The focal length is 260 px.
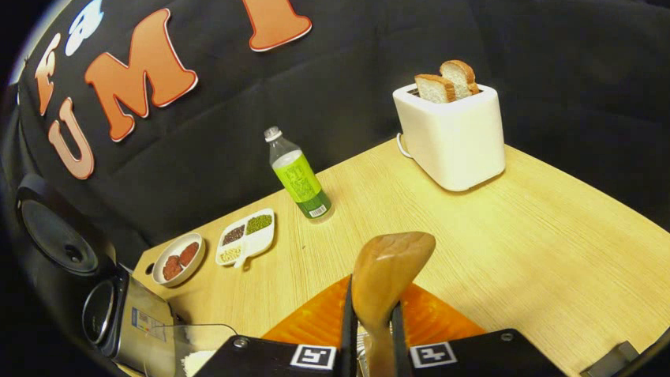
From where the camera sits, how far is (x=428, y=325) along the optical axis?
3.69 inches

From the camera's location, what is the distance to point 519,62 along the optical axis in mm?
480

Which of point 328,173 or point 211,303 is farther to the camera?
point 328,173

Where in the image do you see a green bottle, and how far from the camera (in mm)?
[298,176], 438 mm

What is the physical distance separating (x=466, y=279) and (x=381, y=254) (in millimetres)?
207

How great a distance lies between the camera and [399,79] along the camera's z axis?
24.16 inches

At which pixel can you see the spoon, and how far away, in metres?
(385, 275), 0.106 metres

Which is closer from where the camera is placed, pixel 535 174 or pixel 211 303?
pixel 535 174

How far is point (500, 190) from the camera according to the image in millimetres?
328

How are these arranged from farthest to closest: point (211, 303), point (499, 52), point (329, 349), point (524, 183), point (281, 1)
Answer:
point (499, 52)
point (281, 1)
point (211, 303)
point (524, 183)
point (329, 349)

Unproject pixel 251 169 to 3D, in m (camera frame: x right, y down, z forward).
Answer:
(-0.241, -0.057, 0.696)

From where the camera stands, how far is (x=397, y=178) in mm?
493

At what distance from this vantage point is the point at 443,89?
0.301 m

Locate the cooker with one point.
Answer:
(109,307)

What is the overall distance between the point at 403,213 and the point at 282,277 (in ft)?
0.763

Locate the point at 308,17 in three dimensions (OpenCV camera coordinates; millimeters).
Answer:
(-86, -479, 497)

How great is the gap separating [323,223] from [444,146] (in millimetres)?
268

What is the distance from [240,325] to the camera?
32.3 cm

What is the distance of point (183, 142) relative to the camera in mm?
621

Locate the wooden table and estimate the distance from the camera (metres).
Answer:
[555,271], 0.183 metres

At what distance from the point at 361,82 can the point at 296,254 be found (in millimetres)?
500

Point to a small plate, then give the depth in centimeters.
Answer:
[177,259], 56.6 centimeters

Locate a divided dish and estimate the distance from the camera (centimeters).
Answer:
(247, 235), 53.4 centimeters
